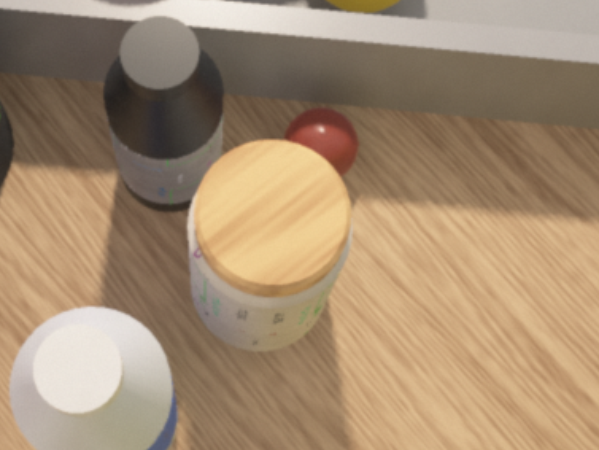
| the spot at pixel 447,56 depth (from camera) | 20.6 inches |
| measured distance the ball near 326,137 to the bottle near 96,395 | 7.8 inches |
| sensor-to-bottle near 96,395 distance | 15.4 inches |
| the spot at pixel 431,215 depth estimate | 22.6 inches |
